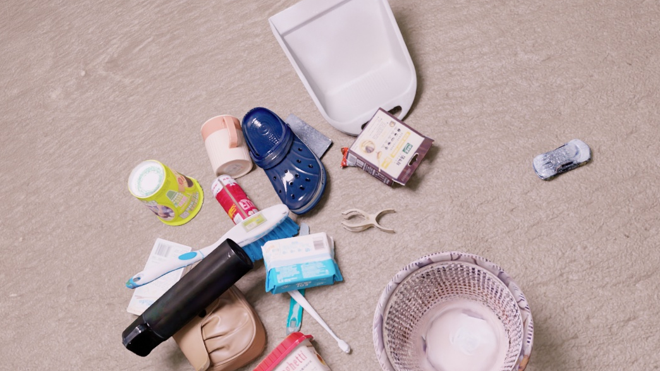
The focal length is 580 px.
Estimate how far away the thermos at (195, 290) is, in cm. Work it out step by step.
Edge pixels: (127, 349), (244, 250)
Real size parallel to the image plane ≈ 25.9 cm
Apparent size = √((244 − 127)² + (349 − 250)²) = 153 px
Distance from the camera = focal length × real size ÷ apparent size = 580 × 25.9 ÷ 153 = 98.2 cm
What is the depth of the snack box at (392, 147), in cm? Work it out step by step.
Edge pixels: (359, 134), (415, 170)
Real size parallel to the image plane ≈ 12.7 cm
Apparent size = √((415 − 359)² + (170 − 134)²) = 67 px
Distance from the camera = focal length × real size ÷ apparent size = 580 × 12.7 ÷ 67 = 109.9 cm
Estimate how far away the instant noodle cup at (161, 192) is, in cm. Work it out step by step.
Edge pixels: (129, 176), (199, 211)
Real size parallel to the image plane ≈ 15.7 cm
Apparent size = √((199 − 129)² + (211 − 176)²) = 78 px
Distance from the camera = focal length × real size ÷ apparent size = 580 × 15.7 ÷ 78 = 116.7 cm
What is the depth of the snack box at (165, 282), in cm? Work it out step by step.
Edge pixels: (170, 241), (139, 315)
Real size parallel to the image plane ≈ 15.9 cm
Apparent size = √((170 − 139)² + (315 − 241)²) = 80 px
Distance from the camera = focal length × real size ÷ apparent size = 580 × 15.9 ÷ 80 = 115.3 cm
